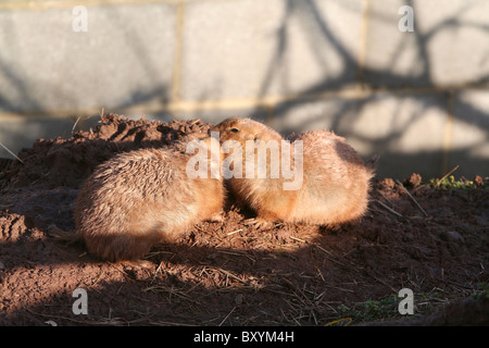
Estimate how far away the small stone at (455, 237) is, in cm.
473.8
